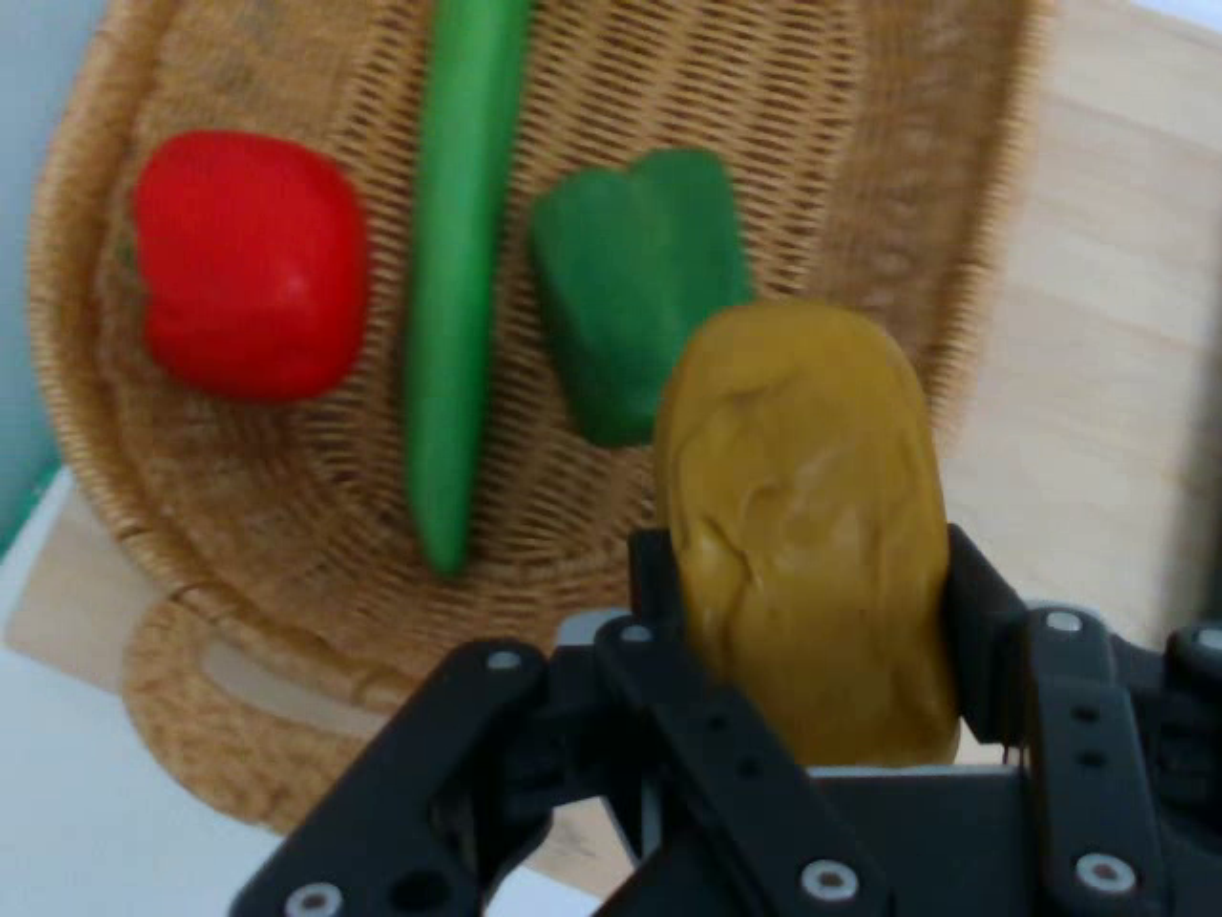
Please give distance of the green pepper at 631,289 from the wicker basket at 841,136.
12.4 cm

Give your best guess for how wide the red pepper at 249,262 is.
6.4 cm

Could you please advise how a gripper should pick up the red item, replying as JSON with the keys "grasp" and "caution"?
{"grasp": "Approach from above and close the fingers around its opposite sides", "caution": "Use a gentle but steady grip, as its smooth, rounded surface may slip"}

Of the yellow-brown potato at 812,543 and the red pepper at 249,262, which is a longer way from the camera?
The red pepper

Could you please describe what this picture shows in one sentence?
A black gripper holds a brownish-yellow, lumpy object over the edge of a wicker basket containing a red item, a long green item and a shorter dark green item.

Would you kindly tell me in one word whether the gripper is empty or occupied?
Occupied

